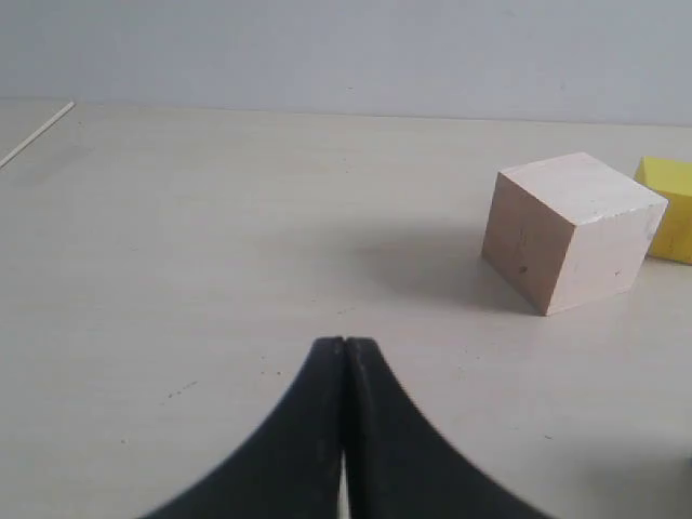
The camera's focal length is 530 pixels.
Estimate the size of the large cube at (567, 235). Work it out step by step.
Real size ~ 11.7 cm
Endpoints: (492, 198), (638, 271)
Apparent size = sqrt((638 - 492)**2 + (271 - 198)**2) = 163 px
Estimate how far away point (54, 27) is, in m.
0.632
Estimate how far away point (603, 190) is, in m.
0.370
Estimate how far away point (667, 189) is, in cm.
41.3
